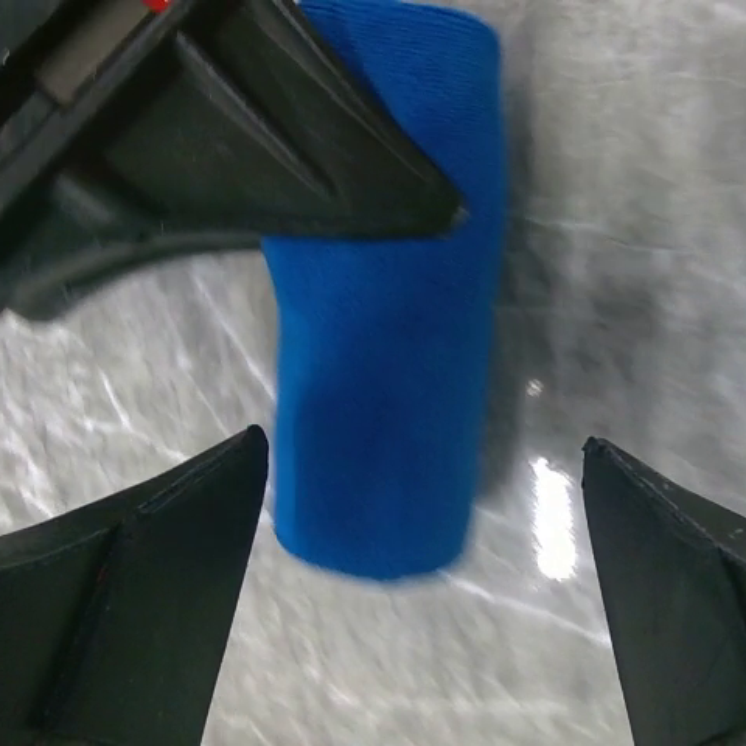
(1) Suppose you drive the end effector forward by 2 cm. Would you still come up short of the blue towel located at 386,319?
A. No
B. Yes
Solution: B. Yes
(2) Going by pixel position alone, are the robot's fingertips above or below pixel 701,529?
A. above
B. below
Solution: A. above
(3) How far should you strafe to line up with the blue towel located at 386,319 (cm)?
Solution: Left 1.1 cm.
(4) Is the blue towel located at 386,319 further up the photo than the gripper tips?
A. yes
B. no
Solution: A. yes
